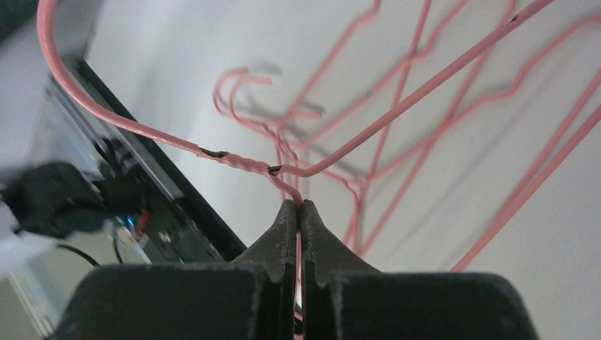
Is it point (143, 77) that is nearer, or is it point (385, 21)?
point (385, 21)

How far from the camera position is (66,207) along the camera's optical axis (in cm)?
34.1

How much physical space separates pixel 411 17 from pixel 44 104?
2.177ft

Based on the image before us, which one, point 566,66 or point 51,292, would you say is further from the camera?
point 51,292

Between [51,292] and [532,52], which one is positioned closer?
[532,52]

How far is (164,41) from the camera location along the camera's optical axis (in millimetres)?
416

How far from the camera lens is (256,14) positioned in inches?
13.53

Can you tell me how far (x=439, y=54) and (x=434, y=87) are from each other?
28mm

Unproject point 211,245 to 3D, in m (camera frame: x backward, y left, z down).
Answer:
(-0.411, 0.123, 0.101)

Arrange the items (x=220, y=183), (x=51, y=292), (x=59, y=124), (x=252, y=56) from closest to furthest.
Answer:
(x=252, y=56)
(x=220, y=183)
(x=59, y=124)
(x=51, y=292)

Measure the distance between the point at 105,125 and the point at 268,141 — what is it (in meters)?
0.314

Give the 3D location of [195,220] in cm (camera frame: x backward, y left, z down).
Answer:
(-42.5, 14.9, 7.0)

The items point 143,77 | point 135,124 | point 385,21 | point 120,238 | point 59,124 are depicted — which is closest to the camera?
point 135,124

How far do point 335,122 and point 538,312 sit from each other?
0.784ft

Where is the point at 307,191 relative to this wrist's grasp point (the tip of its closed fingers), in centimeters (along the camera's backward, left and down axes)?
(-18.7, -0.6, 0.7)

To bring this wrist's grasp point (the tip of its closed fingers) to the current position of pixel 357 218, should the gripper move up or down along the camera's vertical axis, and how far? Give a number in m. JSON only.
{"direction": "down", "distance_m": 0.032}

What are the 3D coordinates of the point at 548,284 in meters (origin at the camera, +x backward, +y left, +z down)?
(-0.243, -0.197, 0.092)

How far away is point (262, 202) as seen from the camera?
366 millimetres

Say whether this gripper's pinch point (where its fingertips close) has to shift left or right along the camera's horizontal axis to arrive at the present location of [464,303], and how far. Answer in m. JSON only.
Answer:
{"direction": "right", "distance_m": 0.018}

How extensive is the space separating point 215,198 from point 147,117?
16.9cm

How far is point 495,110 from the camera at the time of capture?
0.248 metres

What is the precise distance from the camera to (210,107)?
0.390 m

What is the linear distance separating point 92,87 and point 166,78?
19.0 cm

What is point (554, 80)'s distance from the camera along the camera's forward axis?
8.99 inches

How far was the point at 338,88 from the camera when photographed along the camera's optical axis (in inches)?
12.12

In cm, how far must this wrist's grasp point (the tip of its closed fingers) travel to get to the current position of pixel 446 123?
18.1

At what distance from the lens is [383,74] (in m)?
0.286
